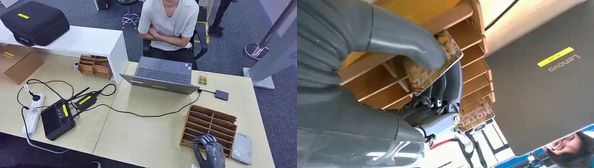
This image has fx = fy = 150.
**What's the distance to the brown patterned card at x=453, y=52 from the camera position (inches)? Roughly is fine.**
5 inches

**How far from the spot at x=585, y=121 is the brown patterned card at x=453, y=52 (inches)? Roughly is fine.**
10 inches

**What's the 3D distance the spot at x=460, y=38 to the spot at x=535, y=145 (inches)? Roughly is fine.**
8 inches

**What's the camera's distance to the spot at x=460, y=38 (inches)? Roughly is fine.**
6 inches

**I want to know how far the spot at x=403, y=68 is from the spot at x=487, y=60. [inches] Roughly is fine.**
11 inches

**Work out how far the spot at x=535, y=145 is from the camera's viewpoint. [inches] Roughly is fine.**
10 inches

